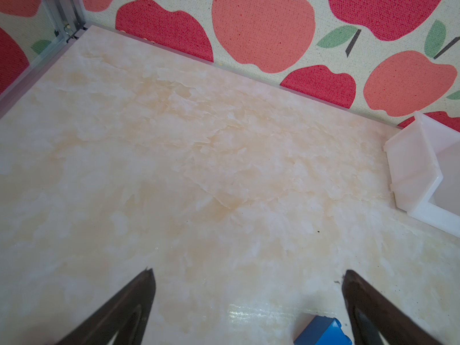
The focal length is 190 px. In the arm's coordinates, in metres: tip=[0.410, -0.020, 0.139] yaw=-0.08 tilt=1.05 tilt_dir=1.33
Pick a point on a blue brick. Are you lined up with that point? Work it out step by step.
Blue brick: at (322, 332)
Spot straight below the gripper: (212, 290)
Offset right in the image ≈ 0.105 m
Offset up in the image ≈ -0.033 m
Image right, in the arm's axes = (cos(yaw), sin(yaw)) = (cos(-0.08), sin(-0.08)) = (0.997, -0.080)
Image up, in the arm's axes = (-sin(yaw), cos(yaw)) = (0.080, 0.997)
Move = offset right * image right + offset up * image up = 0.105 * (0.997, -0.080) + (-0.033) * (0.080, 0.997) = (0.102, -0.041) m
Goal = tip + move = (0.410, -0.020) + (0.102, -0.041) = (0.512, -0.061) m
Distance to move = sqrt(0.102^2 + (-0.041)^2) = 0.110 m
Lined up (within 0.02 m)? 0.110 >= 0.02, so no
